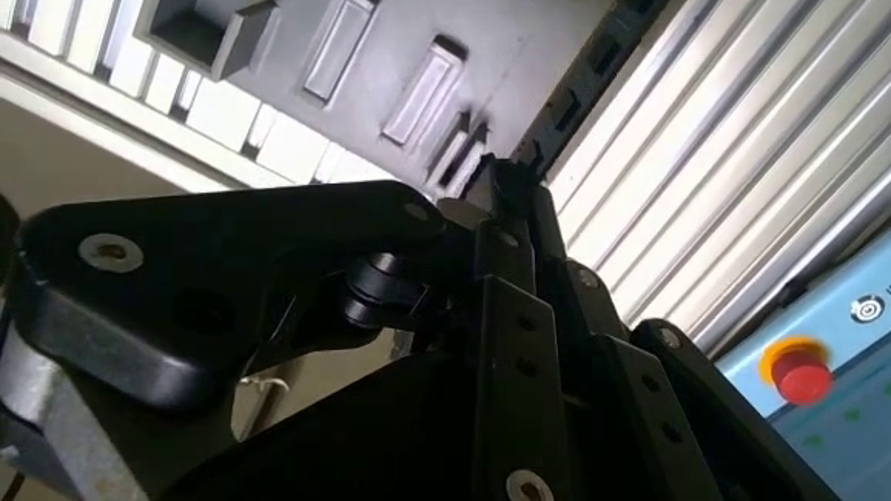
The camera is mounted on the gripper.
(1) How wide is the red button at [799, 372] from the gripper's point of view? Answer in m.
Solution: 0.028 m
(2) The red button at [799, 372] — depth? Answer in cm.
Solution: 32.3 cm
